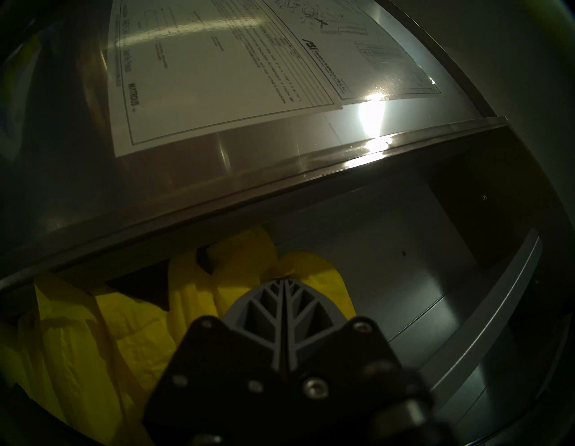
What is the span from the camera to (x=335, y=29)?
0.177 metres

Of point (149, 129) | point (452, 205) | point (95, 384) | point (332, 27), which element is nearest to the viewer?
point (95, 384)

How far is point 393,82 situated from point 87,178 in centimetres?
22.0

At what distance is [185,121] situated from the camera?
0.349 ft

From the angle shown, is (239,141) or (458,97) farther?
(458,97)

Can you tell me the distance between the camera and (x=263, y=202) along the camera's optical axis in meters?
0.087

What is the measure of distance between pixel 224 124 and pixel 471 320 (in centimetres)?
17.2

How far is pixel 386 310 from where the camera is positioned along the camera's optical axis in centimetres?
17.9

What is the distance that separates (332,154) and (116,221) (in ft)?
0.293

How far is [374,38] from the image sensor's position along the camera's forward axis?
0.190 meters

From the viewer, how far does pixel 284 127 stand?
12.0 cm

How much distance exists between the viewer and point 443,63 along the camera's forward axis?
0.709 ft

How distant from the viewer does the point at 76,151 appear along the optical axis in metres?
0.087

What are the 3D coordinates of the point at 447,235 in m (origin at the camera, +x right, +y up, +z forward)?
(0.187, -0.016, 0.230)

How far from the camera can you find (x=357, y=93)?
148mm

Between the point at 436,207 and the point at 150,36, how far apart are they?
0.320 metres

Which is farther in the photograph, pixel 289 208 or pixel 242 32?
pixel 242 32

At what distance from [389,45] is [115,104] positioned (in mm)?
249

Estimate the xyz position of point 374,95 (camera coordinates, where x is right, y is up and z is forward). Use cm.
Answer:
(6.7, 9.3, 15.2)

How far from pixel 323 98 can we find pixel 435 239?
0.633 feet

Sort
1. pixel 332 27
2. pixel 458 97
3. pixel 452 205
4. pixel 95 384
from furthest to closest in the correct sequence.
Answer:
1. pixel 452 205
2. pixel 458 97
3. pixel 332 27
4. pixel 95 384

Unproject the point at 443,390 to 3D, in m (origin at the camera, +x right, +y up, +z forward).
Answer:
(0.075, -0.080, 0.082)

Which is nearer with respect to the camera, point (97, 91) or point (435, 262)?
point (97, 91)
